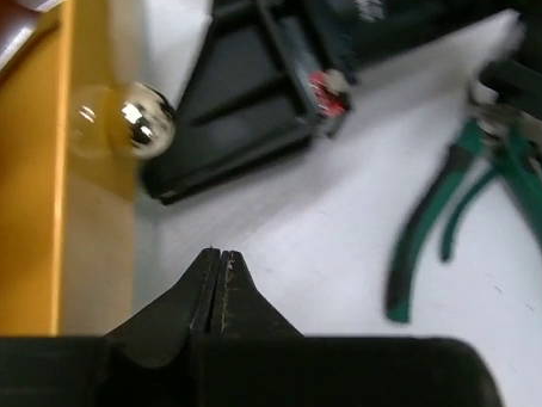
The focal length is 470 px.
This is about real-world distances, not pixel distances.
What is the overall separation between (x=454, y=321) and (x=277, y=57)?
0.628 ft

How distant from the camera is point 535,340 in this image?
293mm

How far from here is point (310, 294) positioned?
0.28 metres

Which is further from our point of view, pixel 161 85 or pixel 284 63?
pixel 161 85

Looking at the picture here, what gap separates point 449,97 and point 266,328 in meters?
0.27

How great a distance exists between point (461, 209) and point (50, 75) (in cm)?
23.9

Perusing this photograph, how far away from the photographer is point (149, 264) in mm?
270

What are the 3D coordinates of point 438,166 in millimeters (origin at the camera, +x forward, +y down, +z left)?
(300, -23, -104)

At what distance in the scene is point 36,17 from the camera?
173 mm

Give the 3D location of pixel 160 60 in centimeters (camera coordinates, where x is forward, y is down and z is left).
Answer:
(28.7, -8.9, 6.9)

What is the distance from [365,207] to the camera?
0.953 ft

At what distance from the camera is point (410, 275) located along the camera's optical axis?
0.27 metres

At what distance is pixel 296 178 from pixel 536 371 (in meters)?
0.19

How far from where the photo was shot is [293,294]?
0.28m

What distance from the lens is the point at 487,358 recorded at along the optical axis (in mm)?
287

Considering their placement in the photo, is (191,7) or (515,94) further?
(191,7)

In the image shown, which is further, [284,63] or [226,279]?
[284,63]

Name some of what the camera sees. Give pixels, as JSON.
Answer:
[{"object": "orange open drawer", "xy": [93, 97]}]
